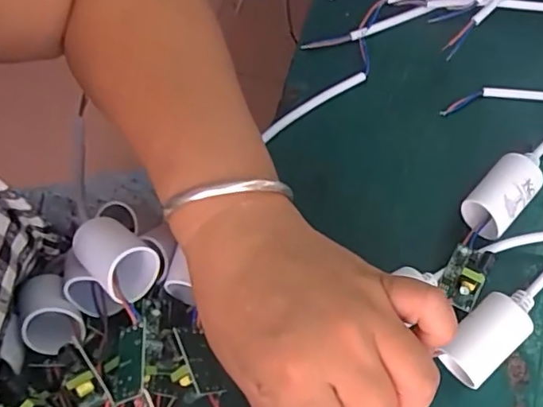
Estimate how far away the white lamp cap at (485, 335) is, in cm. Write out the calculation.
Edges: (527, 297), (451, 374)
Real size ≈ 5.6 cm
Size in pixels = √((527 - 451)² + (374 - 297)²) = 108 px
Focal length ≈ 550 px
Depth = focal length · real size / size in pixels = 550 · 5.6 / 108 = 28.5 cm
